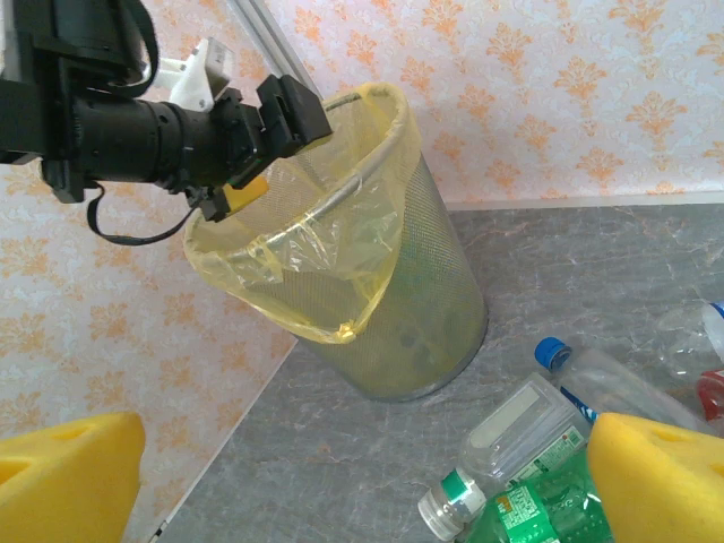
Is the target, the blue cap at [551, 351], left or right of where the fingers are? right
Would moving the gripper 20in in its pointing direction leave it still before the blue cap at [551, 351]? no
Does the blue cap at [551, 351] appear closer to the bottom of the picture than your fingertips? no
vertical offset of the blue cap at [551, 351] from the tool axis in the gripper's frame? 7.4in down
